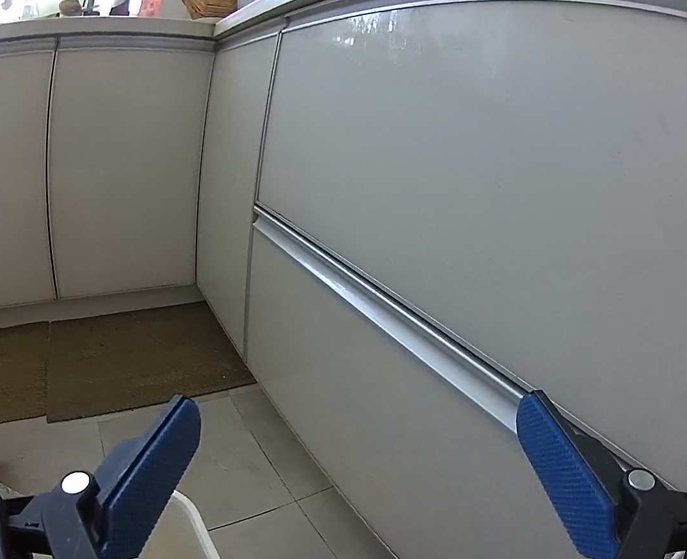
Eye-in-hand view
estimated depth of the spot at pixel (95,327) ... 0.896 m.
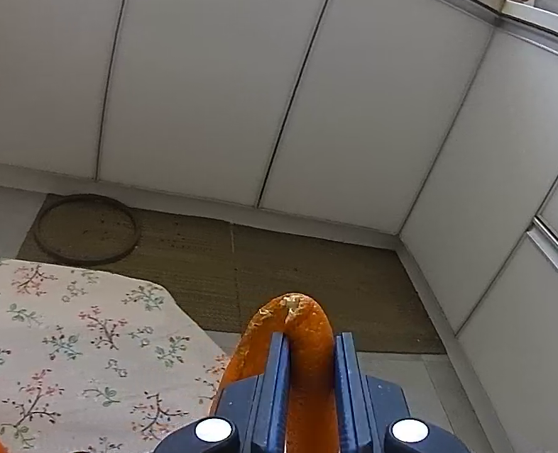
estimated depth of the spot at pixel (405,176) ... 1.080 m.
